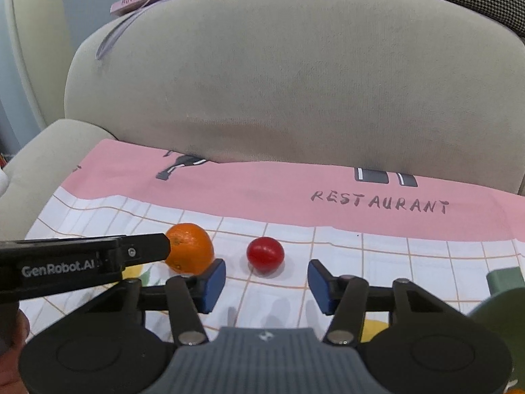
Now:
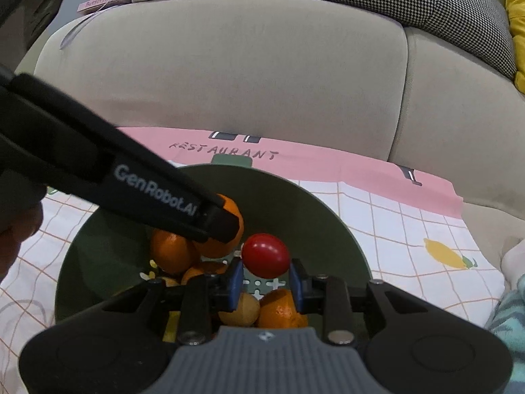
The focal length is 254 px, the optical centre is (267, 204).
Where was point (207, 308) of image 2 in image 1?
on the gripper
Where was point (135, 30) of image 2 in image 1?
[210, 26]
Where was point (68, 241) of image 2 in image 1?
hidden
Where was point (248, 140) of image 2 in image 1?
[405, 183]
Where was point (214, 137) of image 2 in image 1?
[362, 179]
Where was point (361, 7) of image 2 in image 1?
[479, 11]
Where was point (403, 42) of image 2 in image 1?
out of view
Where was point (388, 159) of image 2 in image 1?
[519, 191]
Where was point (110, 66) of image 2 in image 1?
[178, 77]
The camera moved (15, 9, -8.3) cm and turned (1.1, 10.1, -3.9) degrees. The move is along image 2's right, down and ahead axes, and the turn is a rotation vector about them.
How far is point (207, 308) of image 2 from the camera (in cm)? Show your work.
In image 1: it moves with the camera, so can't triangulate
Estimated depth ~ 7.3 cm
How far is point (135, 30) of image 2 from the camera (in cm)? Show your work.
In image 1: (210, 26)
Lens distortion: too large to triangulate
Estimated depth ~ 37.3 cm
